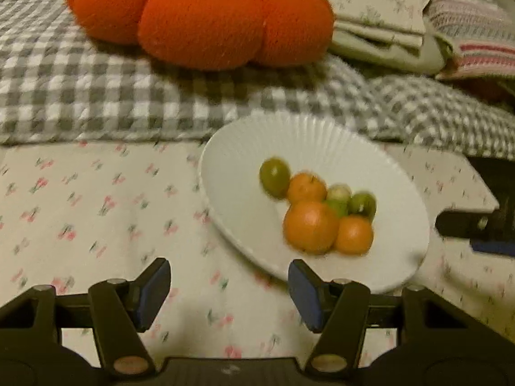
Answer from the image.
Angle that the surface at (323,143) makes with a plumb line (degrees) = 59
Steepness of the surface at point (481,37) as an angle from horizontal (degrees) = 37
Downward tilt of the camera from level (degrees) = 44
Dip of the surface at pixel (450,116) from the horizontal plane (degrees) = 18
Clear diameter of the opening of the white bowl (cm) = 20.3
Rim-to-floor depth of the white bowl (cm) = 3.6
